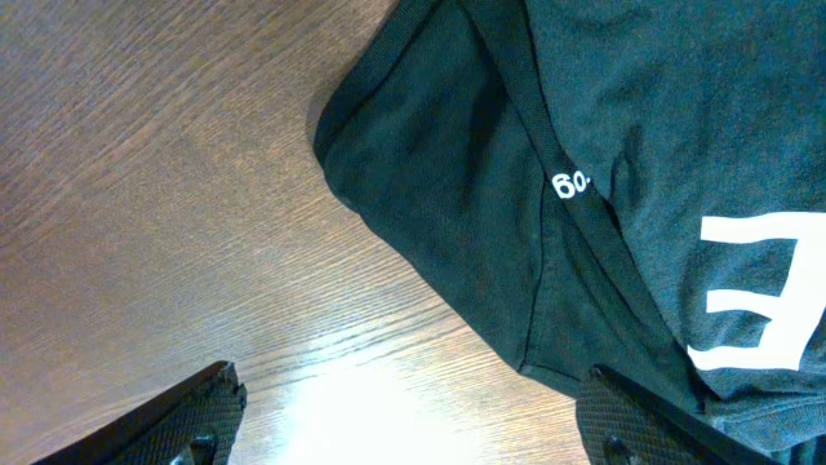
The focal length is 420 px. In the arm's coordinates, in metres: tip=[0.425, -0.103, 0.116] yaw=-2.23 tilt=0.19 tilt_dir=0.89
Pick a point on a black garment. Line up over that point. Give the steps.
Black garment: pixel (518, 194)
Spot straight below the gripper: (455, 212)
Error right in the image ≈ 0.027 m
Error up in the image ≈ 0.009 m
Image right, in the arm's axes = (cos(yaw), sin(yaw)) = (cos(-2.23), sin(-2.23)) = (-0.612, -0.790)
Image up, in the arm's axes = (-sin(yaw), cos(yaw)) = (0.790, -0.612)
Move = error right × image right + error up × image up = 0.027 × (-0.612, -0.790) + 0.009 × (0.790, -0.612) = (-0.009, -0.027) m
Goal = tip + move = (0.425, -0.103) + (-0.009, -0.027) = (0.416, -0.130) m
Length of the move = √((-0.009)² + (-0.027)²) = 0.028 m
Lined up before moving (within 0.02 m)? 0.028 ≥ 0.02, so no
